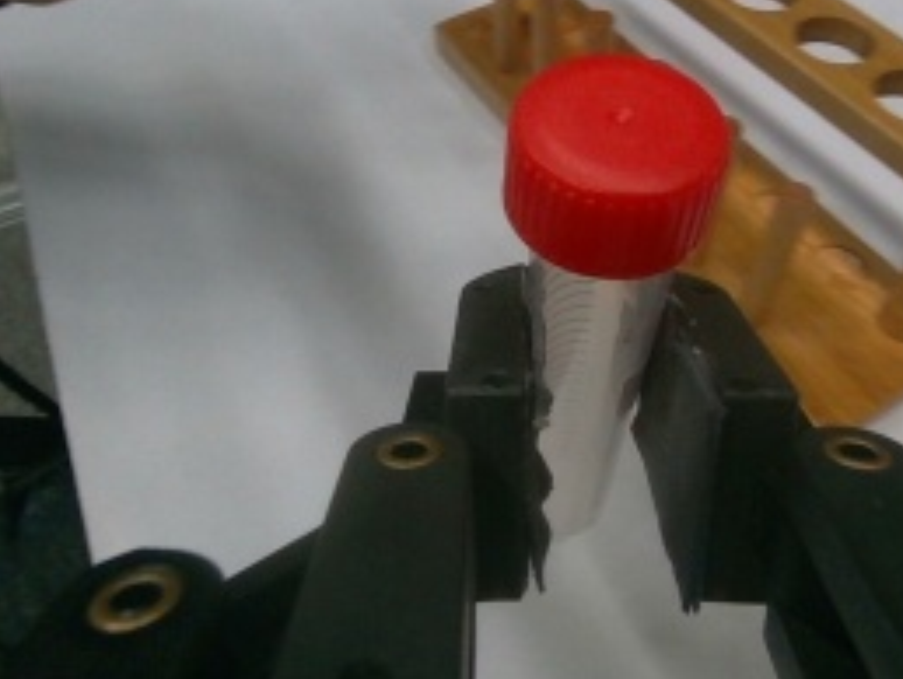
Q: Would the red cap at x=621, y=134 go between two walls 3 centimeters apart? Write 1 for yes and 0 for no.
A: 1
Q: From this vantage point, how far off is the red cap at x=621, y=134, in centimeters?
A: approximately 5.7 centimeters
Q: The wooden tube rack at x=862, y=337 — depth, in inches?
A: approximately 9.4 inches
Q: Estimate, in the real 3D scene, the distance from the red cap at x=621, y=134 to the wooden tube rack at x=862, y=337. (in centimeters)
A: approximately 21.0 centimeters
